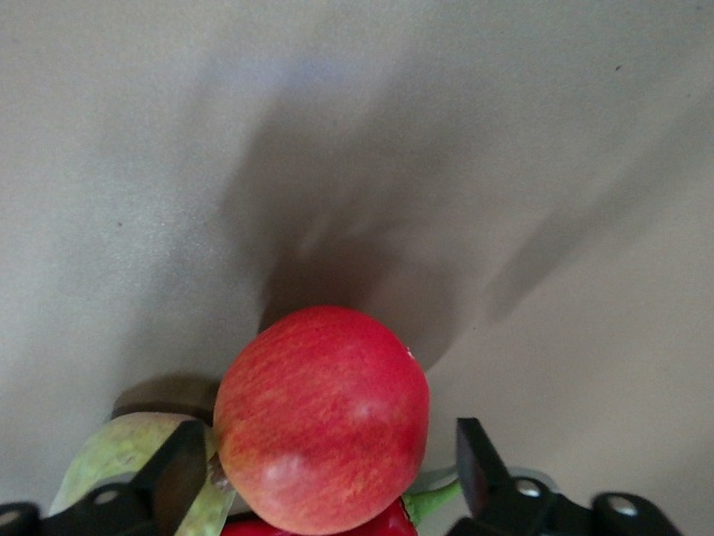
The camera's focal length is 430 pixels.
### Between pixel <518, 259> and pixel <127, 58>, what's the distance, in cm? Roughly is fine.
approx 15 cm

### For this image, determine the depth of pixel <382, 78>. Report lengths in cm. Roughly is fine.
14 cm or so.

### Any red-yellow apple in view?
yes

